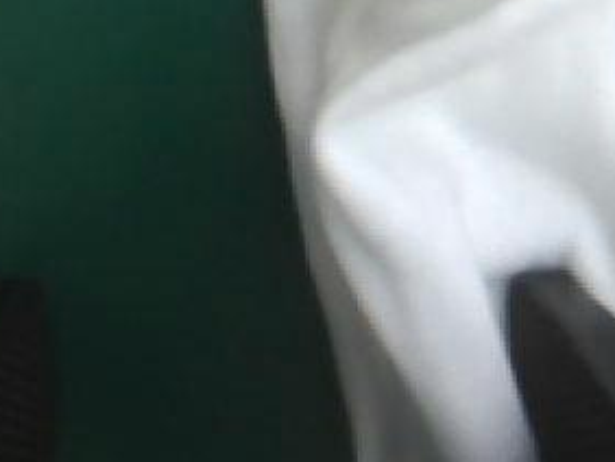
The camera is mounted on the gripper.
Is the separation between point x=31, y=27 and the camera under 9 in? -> yep
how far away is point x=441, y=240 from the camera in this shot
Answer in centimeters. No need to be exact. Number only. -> 10
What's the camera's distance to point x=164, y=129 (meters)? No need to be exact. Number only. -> 0.10
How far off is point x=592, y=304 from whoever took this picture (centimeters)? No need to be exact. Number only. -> 11
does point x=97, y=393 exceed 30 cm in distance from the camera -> nope
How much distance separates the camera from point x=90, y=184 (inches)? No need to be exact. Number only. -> 4
